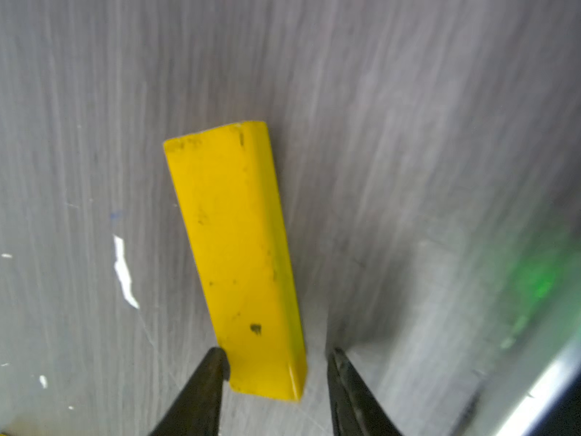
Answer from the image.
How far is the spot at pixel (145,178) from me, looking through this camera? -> 0.091 m.
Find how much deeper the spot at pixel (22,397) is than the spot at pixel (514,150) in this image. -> 0.083 m.
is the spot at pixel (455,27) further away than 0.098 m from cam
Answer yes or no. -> No.
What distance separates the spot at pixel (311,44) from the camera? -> 0.069 m.
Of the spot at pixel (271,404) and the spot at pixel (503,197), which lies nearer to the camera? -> The spot at pixel (503,197).
